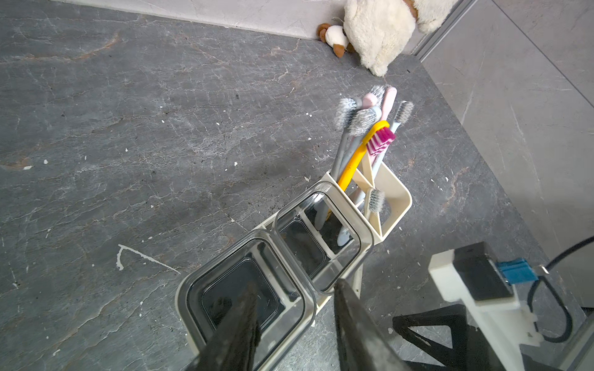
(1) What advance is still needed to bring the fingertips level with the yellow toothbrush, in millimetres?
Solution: 127
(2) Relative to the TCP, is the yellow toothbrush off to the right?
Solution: Yes.
